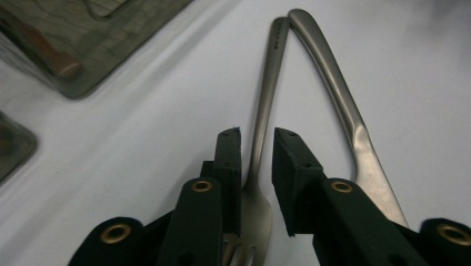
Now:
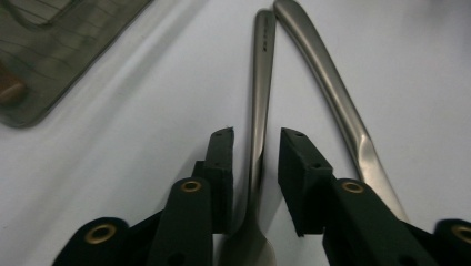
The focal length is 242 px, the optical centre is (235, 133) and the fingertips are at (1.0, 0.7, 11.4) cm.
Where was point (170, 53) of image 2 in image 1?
[197, 49]
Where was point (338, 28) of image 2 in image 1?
[344, 36]
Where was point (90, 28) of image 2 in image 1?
[134, 25]
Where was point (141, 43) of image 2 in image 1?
[174, 40]
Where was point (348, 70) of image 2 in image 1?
[351, 72]
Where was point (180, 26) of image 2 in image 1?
[207, 28]
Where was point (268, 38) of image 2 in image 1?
[279, 38]
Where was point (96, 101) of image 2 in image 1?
[133, 83]
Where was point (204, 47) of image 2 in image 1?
[226, 45]
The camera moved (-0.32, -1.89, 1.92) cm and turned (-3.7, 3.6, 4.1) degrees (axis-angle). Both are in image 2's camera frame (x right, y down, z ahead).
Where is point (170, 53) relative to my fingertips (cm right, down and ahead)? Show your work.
Same point in image 1: (197, 49)
Lens distortion: small
Corrected for the turn = (197, 49) rotated by (3.7, -3.6, -4.1) degrees = (173, 33)
Shift in y = 33 − 53 = -20 px
Pixels from centre = 33 − 133 = -100 px
Depth = (focal length × move down − pixels from centre × move ahead) / shift = (242 × (-1.89) − (-100) × 1.92) / (-20) = (-457.38 − (-192)) / (-20) = -265.38 / (-20) = 13.3 cm
Right of the camera = (x − centre x) × depth / focal length = (170 − 235) × 13.3 / 242 = -3.6 cm
Down from the camera = (y − centre y) × depth / focal length = (53 − 133) × 13.3 / 242 = -4.4 cm
Offset = (right, down, depth) − fingertips = (-3.6, -4.4, 13.3) − (1.0, 0.7, 11.4) = (-4.6, -5.1, 1.9) cm
Between the fingers? no
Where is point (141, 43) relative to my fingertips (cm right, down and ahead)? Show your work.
Same point in image 1: (174, 40)
Lens distortion: small
Corrected for the turn = (174, 40) rotated by (3.7, -3.6, -4.1) degrees = (148, 25)
Shift in y = 25 − 43 = -18 px
Pixels from centre = 25 − 133 = -108 px
Depth = (focal length × move down − pixels from centre × move ahead) / shift = (242 × (-1.89) − (-108) × 1.92) / (-18) = (-457.38 − (-207.36)) / (-18) = -250.02 / (-18) = 13.9 cm
Right of the camera = (x − centre x) × depth / focal length = (141 − 235) × 13.9 / 242 = -5.4 cm
Down from the camera = (y − centre y) × depth / focal length = (43 − 133) × 13.9 / 242 = -5.2 cm
Offset = (right, down, depth) − fingertips = (-5.4, -5.2, 13.9) − (1.0, 0.7, 11.4) = (-6.4, -5.9, 2.5) cm
Between the fingers? no
